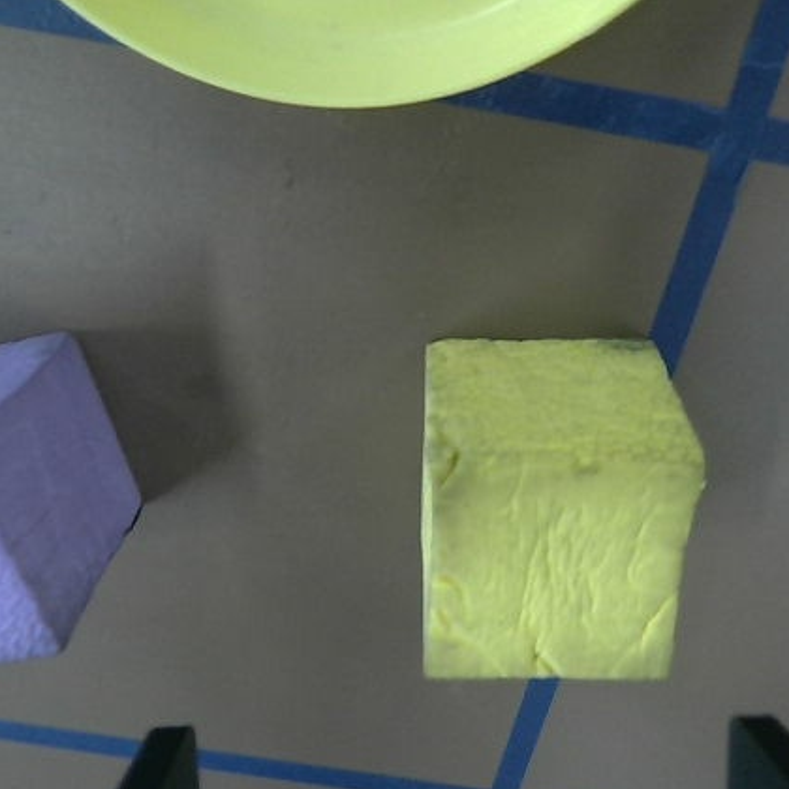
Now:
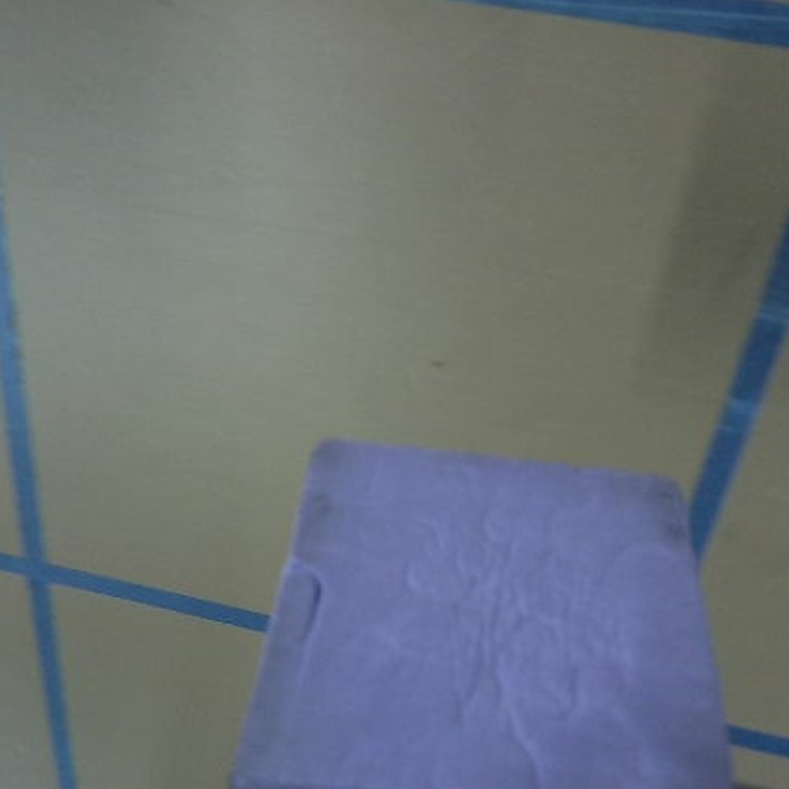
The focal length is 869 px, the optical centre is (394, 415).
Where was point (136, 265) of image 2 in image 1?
out of view
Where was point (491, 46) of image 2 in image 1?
out of view
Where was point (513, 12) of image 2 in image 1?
out of view
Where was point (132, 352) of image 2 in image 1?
out of view
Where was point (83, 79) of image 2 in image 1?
out of view
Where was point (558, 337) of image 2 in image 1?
out of view
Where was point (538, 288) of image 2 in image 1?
out of view
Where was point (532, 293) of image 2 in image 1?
out of view
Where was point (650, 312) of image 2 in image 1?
out of view
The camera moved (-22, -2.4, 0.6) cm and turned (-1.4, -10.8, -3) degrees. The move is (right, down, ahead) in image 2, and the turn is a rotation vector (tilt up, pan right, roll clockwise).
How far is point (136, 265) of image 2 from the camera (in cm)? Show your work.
Match in image 1: out of view, so can't triangulate
Depth by eye: about 27.6 cm
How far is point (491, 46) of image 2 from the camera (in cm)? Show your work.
Match in image 1: out of view, so can't triangulate
Depth by eye: about 22.2 cm
